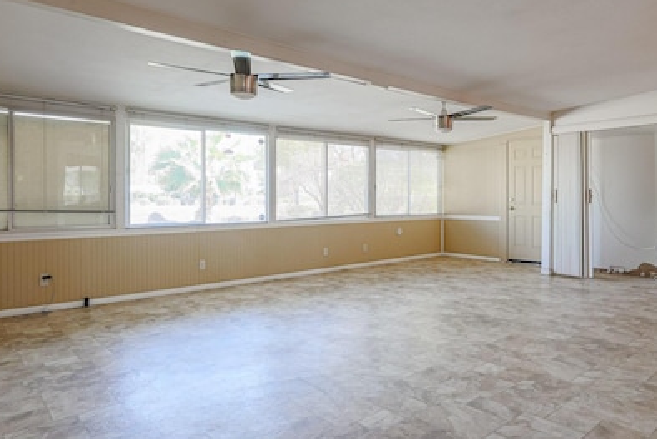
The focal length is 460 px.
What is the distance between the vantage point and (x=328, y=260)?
805 centimetres

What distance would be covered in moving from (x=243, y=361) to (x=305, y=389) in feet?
2.46

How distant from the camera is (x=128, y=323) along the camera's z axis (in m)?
4.83

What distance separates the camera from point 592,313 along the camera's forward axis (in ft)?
16.0

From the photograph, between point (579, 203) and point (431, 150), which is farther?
point (431, 150)

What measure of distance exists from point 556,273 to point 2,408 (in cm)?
705

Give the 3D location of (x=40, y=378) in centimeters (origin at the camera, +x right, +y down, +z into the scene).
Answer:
(-200, 110, 338)

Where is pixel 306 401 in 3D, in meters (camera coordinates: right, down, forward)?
(-0.13, 1.12, 2.92)

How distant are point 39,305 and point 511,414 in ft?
16.5

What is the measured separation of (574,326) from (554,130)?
12.5 feet

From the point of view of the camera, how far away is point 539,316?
479 centimetres

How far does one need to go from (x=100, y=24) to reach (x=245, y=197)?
3.95 metres

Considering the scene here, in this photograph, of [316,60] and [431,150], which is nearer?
[316,60]

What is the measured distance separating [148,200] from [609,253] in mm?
7296

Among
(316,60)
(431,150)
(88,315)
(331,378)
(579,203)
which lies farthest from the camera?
(431,150)

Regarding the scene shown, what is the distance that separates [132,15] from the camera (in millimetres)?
3049

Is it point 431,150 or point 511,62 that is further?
point 431,150

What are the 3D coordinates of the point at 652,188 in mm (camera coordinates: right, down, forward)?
(5127, -492, 7092)

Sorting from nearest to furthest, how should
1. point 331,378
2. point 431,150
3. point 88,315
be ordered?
point 331,378, point 88,315, point 431,150

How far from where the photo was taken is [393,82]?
4.85 meters

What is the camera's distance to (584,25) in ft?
11.8

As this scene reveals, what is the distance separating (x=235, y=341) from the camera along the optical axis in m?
4.17

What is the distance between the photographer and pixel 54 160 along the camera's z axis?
5426 millimetres
